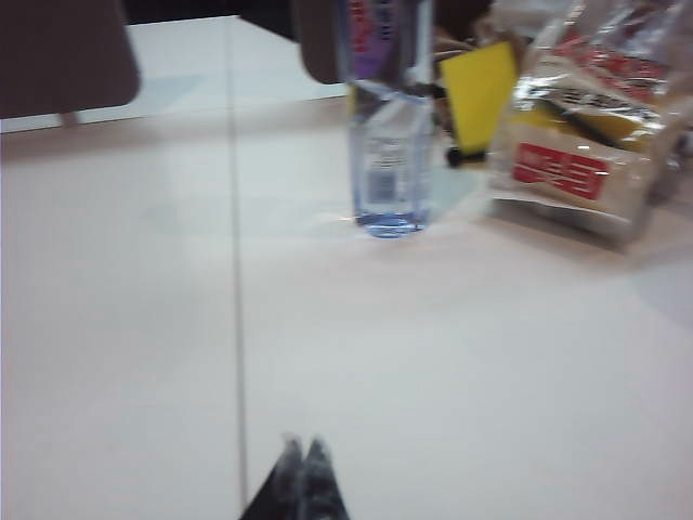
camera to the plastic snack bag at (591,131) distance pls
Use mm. 340 mm
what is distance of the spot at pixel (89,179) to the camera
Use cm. 49.4 cm
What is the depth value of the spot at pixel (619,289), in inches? 12.7 in
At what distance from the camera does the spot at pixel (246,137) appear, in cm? 57.1 cm
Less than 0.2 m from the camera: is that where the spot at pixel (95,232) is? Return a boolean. false
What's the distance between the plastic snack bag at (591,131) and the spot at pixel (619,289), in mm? 109 mm
